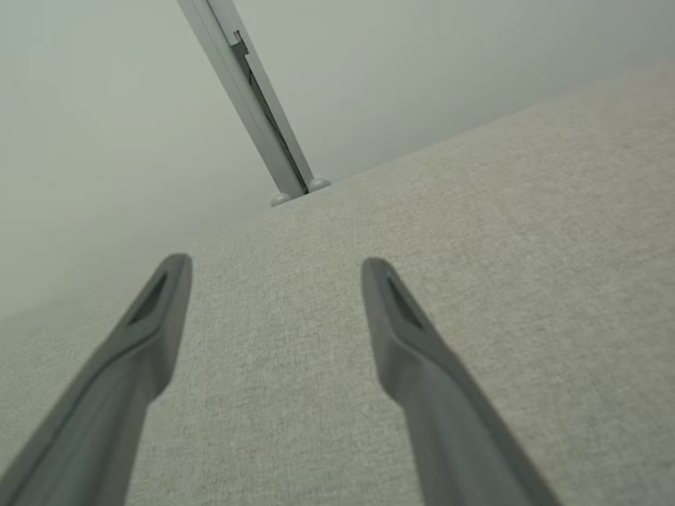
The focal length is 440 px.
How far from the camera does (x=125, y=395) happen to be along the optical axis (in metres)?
0.068

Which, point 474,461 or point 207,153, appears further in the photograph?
point 207,153

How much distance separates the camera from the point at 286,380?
0.781ft

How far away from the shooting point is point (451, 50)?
2.035ft

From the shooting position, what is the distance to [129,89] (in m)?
0.621

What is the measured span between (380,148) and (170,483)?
23.12 inches

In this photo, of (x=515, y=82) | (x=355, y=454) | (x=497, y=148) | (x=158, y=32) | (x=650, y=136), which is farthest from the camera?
(x=515, y=82)

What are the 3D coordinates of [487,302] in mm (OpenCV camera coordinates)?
(76, 25, 235)

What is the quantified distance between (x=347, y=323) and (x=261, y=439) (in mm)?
79

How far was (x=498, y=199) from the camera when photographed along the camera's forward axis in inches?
11.82

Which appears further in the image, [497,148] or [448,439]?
[497,148]

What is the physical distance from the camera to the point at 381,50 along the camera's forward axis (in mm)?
616

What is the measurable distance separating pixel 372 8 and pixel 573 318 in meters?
0.520

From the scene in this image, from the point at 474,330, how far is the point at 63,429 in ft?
0.645

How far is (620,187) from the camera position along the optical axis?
270mm

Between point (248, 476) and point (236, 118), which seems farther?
point (236, 118)

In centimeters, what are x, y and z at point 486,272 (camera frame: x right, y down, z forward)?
(8.1, 1.0, 25.2)

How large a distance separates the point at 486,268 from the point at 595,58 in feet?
1.794

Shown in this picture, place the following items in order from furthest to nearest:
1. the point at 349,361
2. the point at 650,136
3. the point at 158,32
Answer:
the point at 158,32, the point at 650,136, the point at 349,361

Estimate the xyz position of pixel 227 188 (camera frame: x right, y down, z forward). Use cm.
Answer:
(-18.8, -11.2, 72.7)

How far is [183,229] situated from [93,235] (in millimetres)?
176

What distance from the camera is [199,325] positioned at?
1.000 ft

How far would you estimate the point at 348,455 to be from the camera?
7.71 inches
